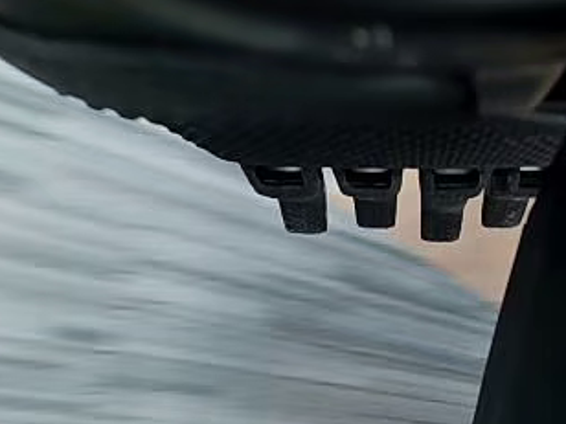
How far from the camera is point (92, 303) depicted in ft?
1.91

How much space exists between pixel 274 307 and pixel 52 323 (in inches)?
8.60

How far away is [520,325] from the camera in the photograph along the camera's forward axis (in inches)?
2.18

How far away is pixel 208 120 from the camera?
2.84 inches

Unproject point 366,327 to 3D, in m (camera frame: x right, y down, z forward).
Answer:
(0.104, 0.146, 0.691)

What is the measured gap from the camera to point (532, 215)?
5.8cm

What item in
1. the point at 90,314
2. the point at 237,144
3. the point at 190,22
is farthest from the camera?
the point at 90,314

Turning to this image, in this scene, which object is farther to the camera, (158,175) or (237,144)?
(158,175)

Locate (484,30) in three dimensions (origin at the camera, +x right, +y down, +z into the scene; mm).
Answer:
(17, -15, 48)

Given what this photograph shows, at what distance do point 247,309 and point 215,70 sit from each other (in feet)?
1.95

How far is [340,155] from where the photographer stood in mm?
82

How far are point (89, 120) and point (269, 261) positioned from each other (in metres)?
0.22

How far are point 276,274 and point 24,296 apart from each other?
0.24 meters

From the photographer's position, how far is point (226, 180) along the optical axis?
2.203 ft

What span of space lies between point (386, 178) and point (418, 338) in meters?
0.64

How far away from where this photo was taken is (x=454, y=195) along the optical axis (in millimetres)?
126

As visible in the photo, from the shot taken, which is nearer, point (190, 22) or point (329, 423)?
point (190, 22)

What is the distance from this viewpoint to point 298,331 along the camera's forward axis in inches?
25.75

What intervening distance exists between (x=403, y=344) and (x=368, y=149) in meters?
0.67

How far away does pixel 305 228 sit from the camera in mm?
163

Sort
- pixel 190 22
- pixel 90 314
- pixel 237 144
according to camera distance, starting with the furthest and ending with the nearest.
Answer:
pixel 90 314 > pixel 237 144 > pixel 190 22

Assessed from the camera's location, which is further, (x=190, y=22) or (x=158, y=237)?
(x=158, y=237)

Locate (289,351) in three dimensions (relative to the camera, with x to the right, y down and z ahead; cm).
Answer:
(0.5, 16.2, 64.3)
